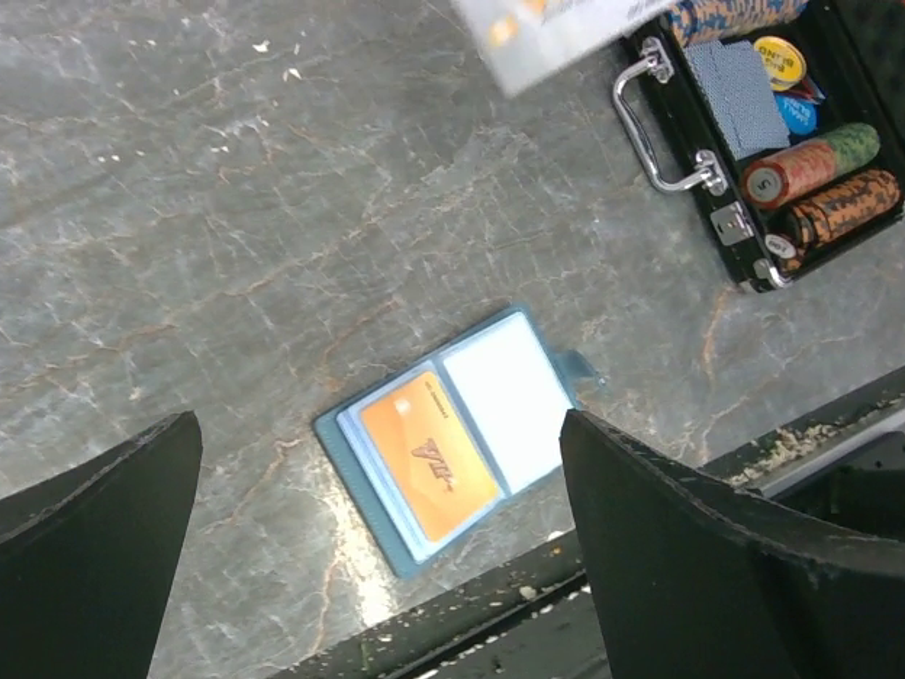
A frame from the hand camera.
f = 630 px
What is the longest measurement of the orange credit card (centimeters)?
8.7 centimetres
Depth of the orange credit card from the viewer (centimeters)?
36.4 centimetres
